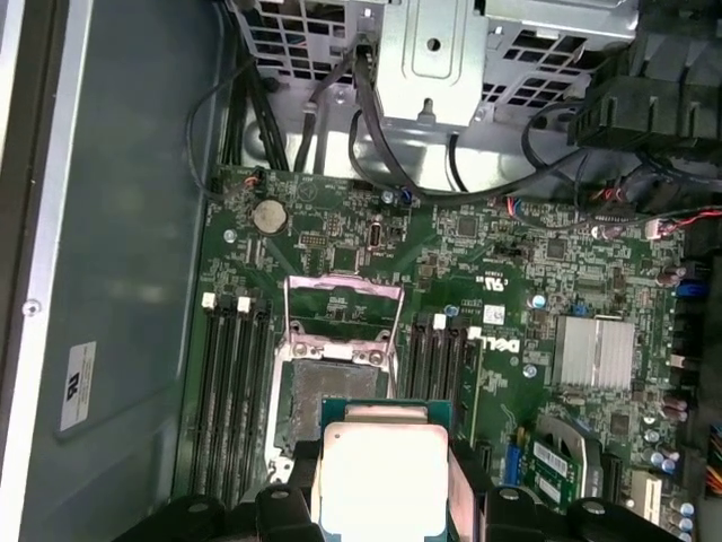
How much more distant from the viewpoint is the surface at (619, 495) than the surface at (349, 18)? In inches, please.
Approximately 2.1 inches.

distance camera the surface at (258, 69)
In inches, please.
Close to 11.1 inches.

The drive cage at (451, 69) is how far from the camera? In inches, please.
I'd say 7.9 inches.

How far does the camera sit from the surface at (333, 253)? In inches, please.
I'd say 11.0 inches.

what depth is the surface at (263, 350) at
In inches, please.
10.7 inches.

